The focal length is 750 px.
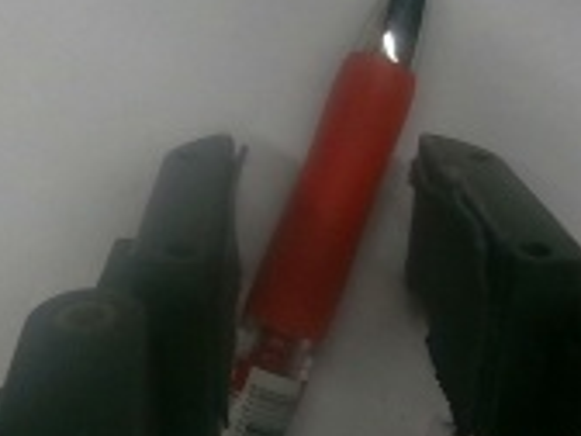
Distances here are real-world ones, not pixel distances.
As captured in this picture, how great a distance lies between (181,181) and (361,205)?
2.7 centimetres

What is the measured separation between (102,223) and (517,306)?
0.204 feet

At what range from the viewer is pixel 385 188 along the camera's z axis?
0.363 ft

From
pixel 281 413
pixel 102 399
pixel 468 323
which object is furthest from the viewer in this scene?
pixel 281 413

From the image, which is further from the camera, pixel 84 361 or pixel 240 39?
pixel 240 39

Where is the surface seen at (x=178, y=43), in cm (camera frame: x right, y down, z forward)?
(-1.7, -2.6, 10.9)

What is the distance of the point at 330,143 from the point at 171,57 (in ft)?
0.091

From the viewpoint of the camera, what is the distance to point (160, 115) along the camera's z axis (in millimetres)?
109

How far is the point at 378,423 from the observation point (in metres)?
0.111

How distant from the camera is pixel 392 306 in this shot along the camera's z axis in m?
0.111

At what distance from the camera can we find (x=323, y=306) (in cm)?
10.1

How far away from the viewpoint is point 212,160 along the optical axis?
103 millimetres

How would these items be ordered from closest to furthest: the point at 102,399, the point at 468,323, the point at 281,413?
the point at 102,399
the point at 468,323
the point at 281,413

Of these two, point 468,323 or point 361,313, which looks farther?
point 361,313

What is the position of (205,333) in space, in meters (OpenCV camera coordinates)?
(-0.008, 0.011, 0.073)

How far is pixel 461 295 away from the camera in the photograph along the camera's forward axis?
8.0 cm

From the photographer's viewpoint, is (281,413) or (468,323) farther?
(281,413)

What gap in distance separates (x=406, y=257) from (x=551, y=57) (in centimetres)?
3.7

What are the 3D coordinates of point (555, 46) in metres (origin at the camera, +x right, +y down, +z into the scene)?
(0.039, -0.026, 0.112)

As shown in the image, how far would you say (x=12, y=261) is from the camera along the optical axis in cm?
10.8

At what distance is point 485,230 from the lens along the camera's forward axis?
7.5 cm

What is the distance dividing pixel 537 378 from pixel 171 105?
0.063 metres

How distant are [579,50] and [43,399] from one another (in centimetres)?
9.1
